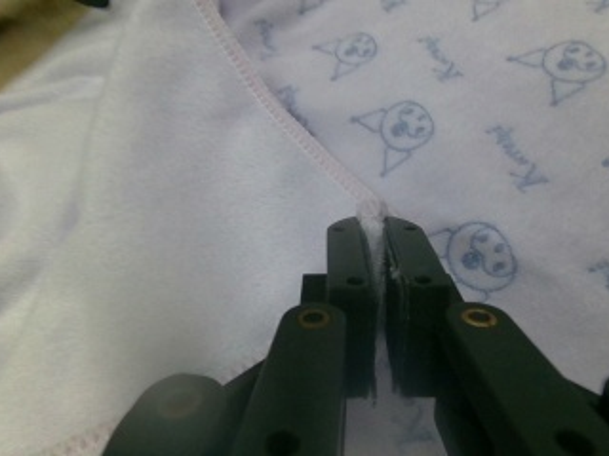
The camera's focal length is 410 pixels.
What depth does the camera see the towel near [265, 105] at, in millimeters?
About 172mm from the camera.

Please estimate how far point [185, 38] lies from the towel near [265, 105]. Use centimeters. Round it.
~6cm

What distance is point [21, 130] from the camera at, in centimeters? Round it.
It's about 23cm away.

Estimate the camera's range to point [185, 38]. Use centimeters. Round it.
20cm, roughly.

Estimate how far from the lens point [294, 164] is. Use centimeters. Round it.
I'd estimate 15cm.

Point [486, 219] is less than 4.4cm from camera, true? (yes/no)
no

